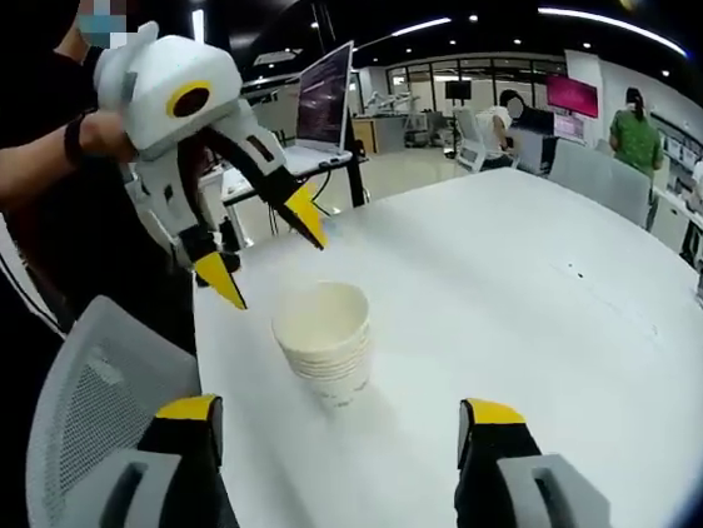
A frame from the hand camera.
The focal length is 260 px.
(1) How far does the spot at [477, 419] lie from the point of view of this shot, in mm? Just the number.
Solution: 76
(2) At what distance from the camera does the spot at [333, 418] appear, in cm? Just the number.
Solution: 23.0
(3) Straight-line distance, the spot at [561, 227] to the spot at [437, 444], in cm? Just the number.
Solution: 60.1
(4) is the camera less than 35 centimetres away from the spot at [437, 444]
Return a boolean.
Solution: true
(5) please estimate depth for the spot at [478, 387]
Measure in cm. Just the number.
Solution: 23.6
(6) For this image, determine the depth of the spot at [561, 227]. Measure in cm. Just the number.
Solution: 50.0
